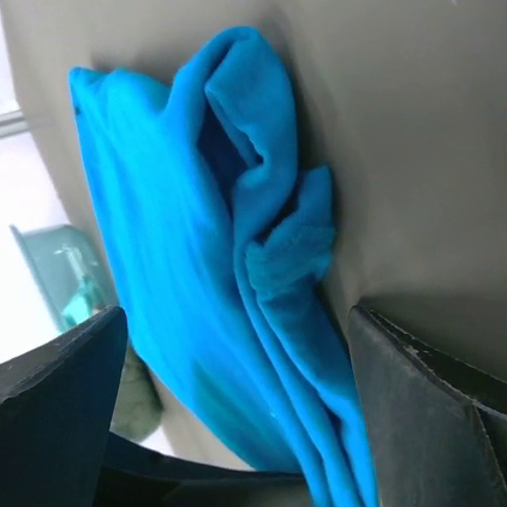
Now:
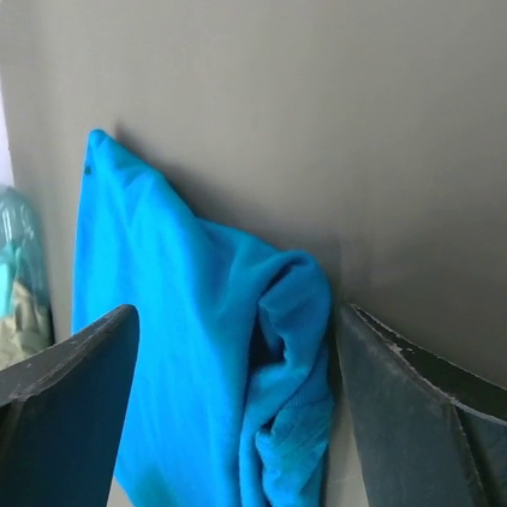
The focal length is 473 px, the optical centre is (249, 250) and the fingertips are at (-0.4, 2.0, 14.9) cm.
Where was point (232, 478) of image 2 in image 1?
[238, 307]
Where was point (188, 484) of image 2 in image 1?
[220, 365]
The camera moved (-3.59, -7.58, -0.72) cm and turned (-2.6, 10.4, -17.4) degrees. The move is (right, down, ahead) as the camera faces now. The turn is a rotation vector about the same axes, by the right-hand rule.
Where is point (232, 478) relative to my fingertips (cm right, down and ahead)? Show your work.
Match in image 1: (238, 307)
Lens distortion: small
Without the rotation = (238, 307) rotated by (2.6, -10.4, 17.4) degrees = (139, 268)
Shift in y = 268 − 478 = -210 px
Pixels from centre = 268 − 250 = 18 px
Depth = (focal length × move down − pixels from centre × move ahead) / shift = (473 × (-7.58) − 18 × (-0.72)) / (-210) = (-3585.34 − (-12.96)) / (-210) = -3572.38 / (-210) = 17.0 cm
Right of the camera = (x − centre x) × depth / focal length = (232 − 249) × 17.0 / 473 = -0.6 cm
Down from the camera = (y − centre y) × depth / focal length = (478 − 250) × 17.0 / 473 = 8.2 cm
Offset = (right, down, depth) − fingertips = (-0.6, 8.2, 17.0) − (-0.4, 2.0, 14.9) = (-0.2, 6.2, 2.1) cm
If I closed now, would that point be between the fingertips? no
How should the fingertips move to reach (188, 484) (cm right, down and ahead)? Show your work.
Match in image 1: (220, 365)
Lens distortion: small
Without the rotation = (220, 365) rotated by (2.6, -10.4, 17.4) degrees = (103, 319)
Shift in y = 319 − 484 = -165 px
Pixels from centre = 319 − 250 = 69 px
Depth = (focal length × move down − pixels from centre × move ahead) / shift = (473 × (-7.58) − 69 × (-0.72)) / (-165) = (-3585.34 − (-49.68)) / (-165) = -3535.66 / (-165) = 21.4 cm
Right of the camera ≈ -2.8 cm
Down from the camera ≈ 10.7 cm
Offset = (right, down, depth) − fingertips = (-2.8, 10.7, 21.4) − (-0.4, 2.0, 14.9) = (-2.4, 8.7, 6.5) cm
If I closed now, would that point be between the fingertips? no
